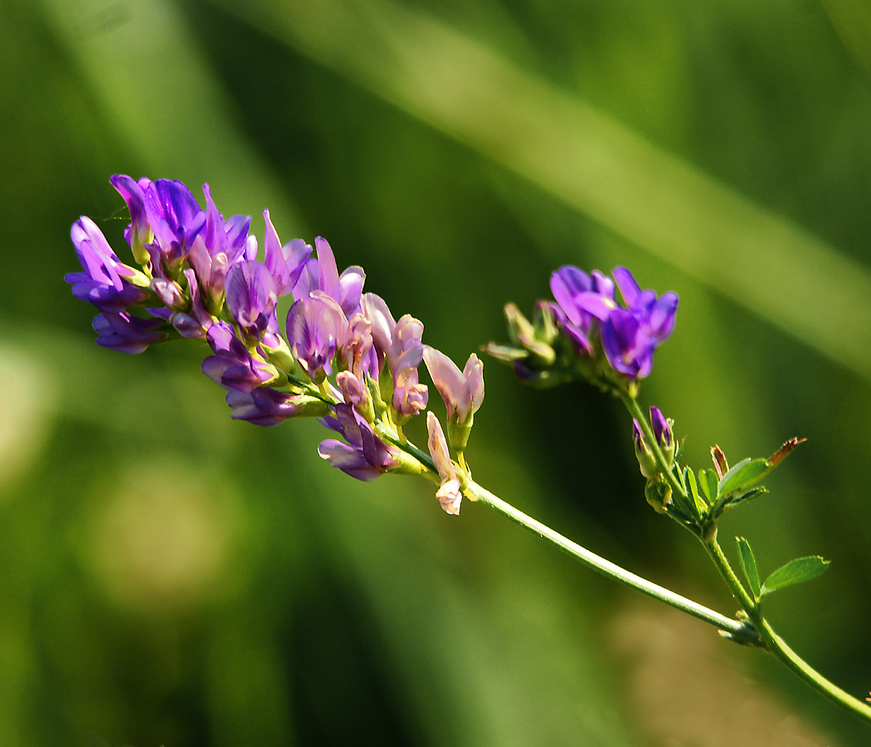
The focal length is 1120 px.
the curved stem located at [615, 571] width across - 0.1 cm.
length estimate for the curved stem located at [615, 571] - 2.6 cm.
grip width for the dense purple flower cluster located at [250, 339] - 1.7 cm.
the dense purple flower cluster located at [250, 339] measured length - 4.1 cm.
